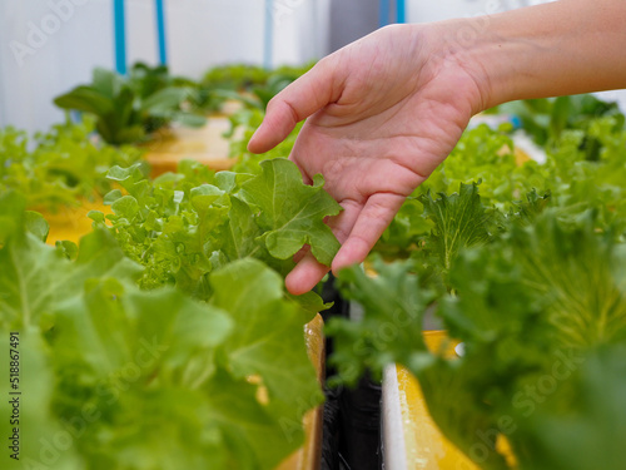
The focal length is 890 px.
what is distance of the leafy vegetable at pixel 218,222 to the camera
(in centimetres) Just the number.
47.5
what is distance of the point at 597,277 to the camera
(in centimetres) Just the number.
37.6
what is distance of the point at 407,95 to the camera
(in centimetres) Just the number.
56.1
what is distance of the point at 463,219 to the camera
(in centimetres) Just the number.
48.7
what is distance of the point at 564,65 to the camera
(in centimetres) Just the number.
55.7
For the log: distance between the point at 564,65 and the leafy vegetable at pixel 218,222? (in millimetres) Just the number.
245
